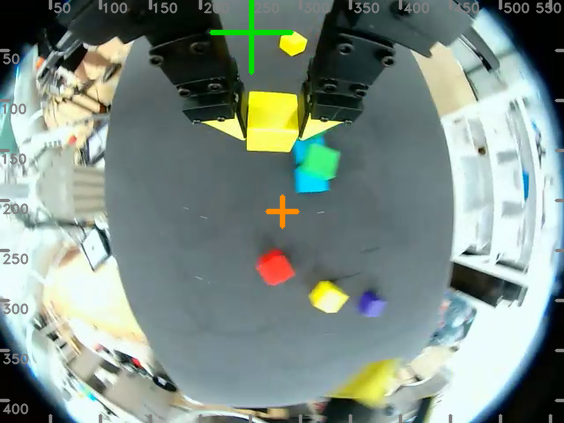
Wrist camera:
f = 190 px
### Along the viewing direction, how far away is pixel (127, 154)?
About 223 mm.

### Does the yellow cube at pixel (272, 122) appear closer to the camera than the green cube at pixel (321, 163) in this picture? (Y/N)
Y.

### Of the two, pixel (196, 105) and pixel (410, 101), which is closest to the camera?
Pixel (196, 105).

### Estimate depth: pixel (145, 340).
About 239 mm.

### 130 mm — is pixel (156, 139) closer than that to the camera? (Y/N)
N.

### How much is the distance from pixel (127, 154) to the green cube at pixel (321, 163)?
About 292 mm.

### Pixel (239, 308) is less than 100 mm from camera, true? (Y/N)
N.

